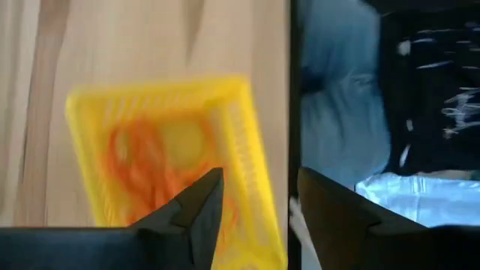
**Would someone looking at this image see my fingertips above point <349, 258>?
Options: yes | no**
yes

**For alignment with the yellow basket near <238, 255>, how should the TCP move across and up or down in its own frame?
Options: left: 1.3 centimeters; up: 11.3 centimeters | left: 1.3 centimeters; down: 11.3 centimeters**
left: 1.3 centimeters; down: 11.3 centimeters

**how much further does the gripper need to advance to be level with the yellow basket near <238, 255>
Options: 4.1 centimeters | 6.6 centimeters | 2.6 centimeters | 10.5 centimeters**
6.6 centimeters

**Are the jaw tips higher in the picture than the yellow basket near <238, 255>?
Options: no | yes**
yes

